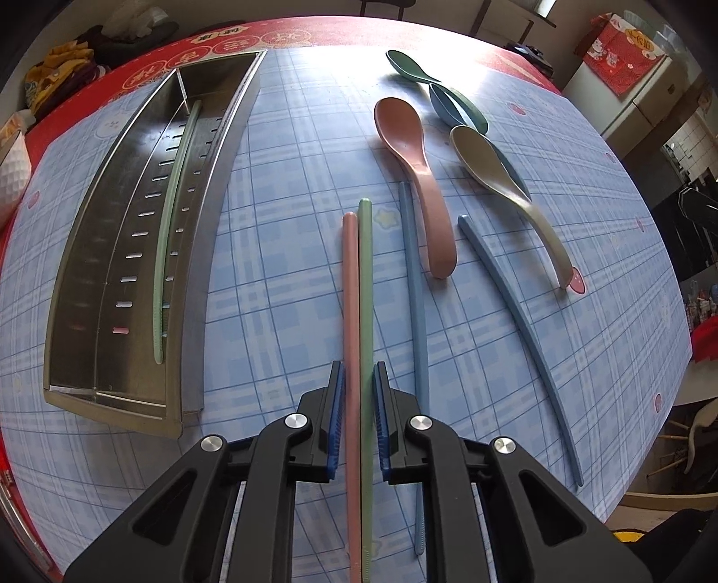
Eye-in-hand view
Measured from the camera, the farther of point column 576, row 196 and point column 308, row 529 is point column 576, row 196.
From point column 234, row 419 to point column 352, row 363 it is 0.066 metres.
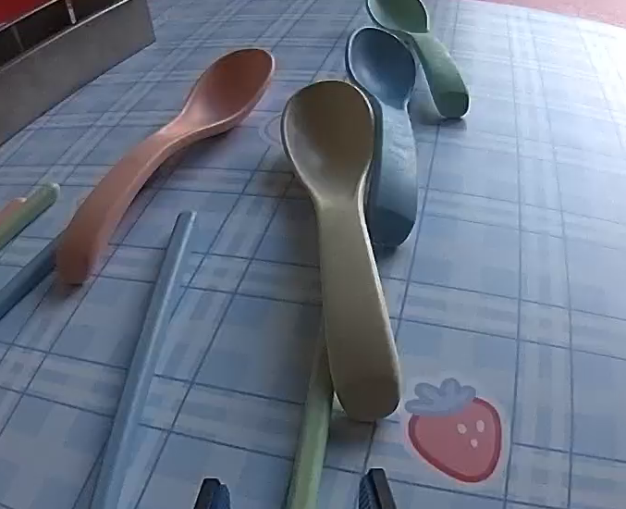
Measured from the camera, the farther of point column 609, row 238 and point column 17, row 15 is point column 17, row 15.
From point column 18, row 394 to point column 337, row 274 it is 0.101 metres.
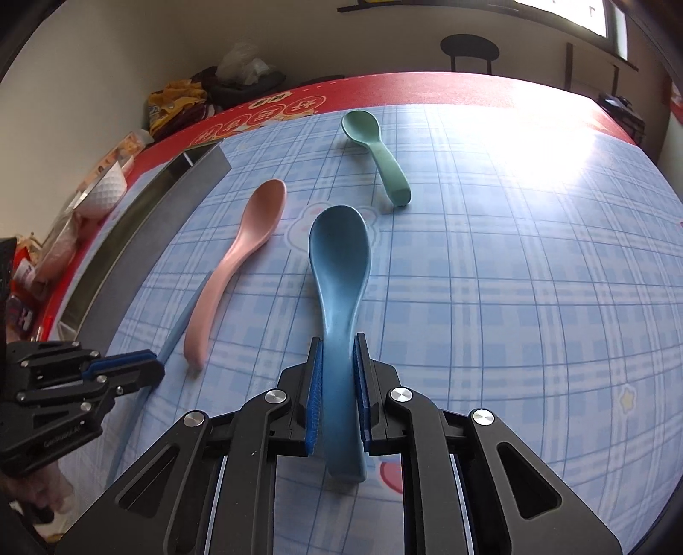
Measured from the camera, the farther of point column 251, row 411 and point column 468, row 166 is point column 468, row 166.
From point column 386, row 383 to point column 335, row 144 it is 0.239 metres.
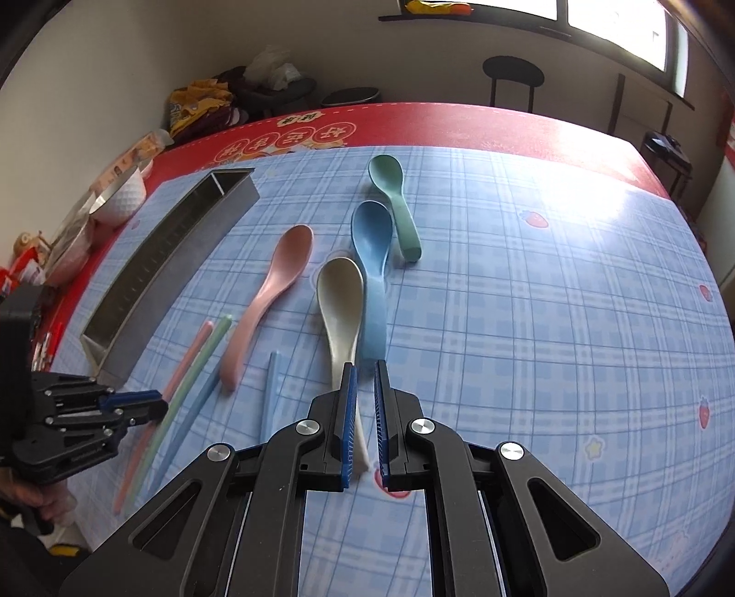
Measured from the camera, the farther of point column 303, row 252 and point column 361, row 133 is point column 361, row 133.
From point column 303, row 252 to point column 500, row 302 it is 0.162 metres.
